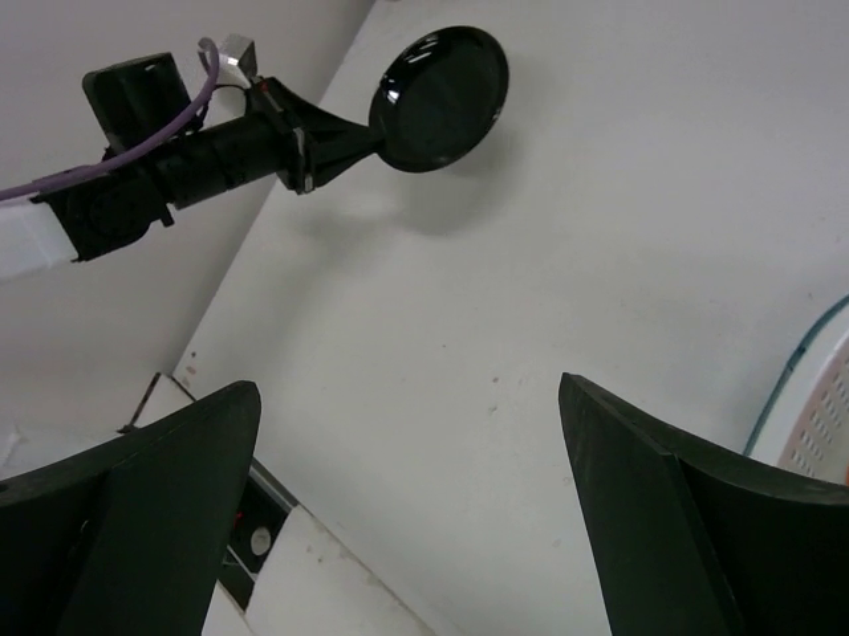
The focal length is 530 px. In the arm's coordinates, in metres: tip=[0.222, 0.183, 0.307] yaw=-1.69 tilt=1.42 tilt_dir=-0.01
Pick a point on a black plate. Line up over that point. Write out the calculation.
Black plate: pixel (438, 102)
Going straight down, the gripper lands at: (659, 516)
Offset right in the picture: about -0.104 m
Offset up in the picture: about 0.385 m
Picture right, in the arm's axes = (cos(yaw), sin(yaw)) = (cos(-1.69), sin(-1.69)) = (-0.119, -0.993)
Picture up, in the arm's axes = (-sin(yaw), cos(yaw)) = (0.993, -0.119)
Move = offset right * picture right + offset up * picture up = -0.104 * (-0.119, -0.993) + 0.385 * (0.993, -0.119) = (0.395, 0.057) m
Target = tip + move = (0.222, 0.183) + (0.395, 0.057) = (0.617, 0.240) m
Length of the move = sqrt(0.395^2 + 0.057^2) = 0.399 m
Already lined up (within 0.02 m)? 0.399 >= 0.02, so no
